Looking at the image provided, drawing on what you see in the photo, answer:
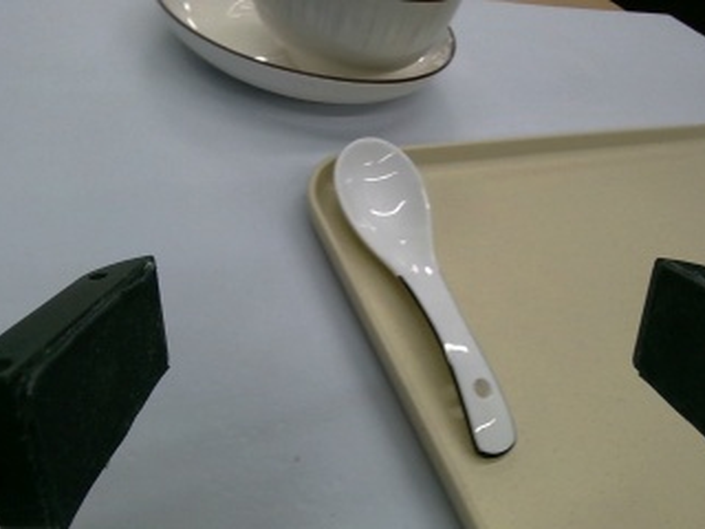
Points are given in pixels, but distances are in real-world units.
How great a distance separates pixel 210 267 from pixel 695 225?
10.68 inches

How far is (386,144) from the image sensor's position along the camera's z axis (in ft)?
0.70

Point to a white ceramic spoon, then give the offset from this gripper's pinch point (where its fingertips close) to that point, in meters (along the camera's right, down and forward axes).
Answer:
(424,265), offset (0.019, -0.002, 0.077)

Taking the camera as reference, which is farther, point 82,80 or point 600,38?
point 600,38

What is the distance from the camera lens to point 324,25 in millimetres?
219

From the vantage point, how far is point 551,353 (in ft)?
0.62

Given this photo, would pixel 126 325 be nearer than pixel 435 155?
Yes

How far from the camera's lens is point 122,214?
0.617 ft

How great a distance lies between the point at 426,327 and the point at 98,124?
17.4 centimetres

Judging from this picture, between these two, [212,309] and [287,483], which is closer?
[287,483]

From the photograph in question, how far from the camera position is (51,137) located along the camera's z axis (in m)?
0.21

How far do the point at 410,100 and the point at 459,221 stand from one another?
10.9 centimetres

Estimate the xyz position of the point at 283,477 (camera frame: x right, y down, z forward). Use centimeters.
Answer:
(-2.0, 6.2, 13.9)

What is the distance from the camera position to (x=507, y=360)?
183 millimetres

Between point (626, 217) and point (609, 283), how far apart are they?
0.06m

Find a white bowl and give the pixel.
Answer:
[358, 23]

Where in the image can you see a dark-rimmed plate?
[247, 51]

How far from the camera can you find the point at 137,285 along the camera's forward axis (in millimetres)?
81

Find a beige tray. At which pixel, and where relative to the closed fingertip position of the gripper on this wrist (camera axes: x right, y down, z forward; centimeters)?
(598, 241), offset (11.6, -1.4, 13.3)

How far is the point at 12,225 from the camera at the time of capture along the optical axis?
17.4 cm

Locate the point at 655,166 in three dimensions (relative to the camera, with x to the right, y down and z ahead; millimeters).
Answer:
(197, -64, 311)
